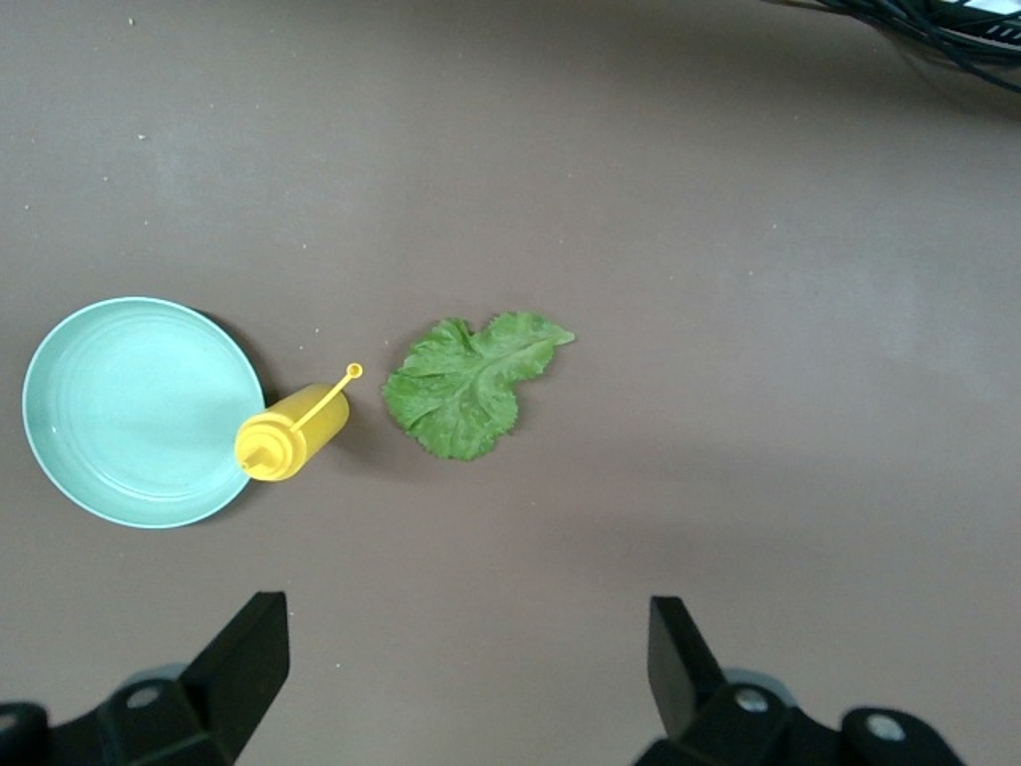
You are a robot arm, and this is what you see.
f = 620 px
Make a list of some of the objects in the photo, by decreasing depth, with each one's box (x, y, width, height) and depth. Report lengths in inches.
- green leaf: [383, 313, 191, 148], 21.3 in
- turquoise plate: [22, 297, 243, 231], 21.0 in
- yellow squeeze bottle: [235, 364, 127, 118], 15.6 in

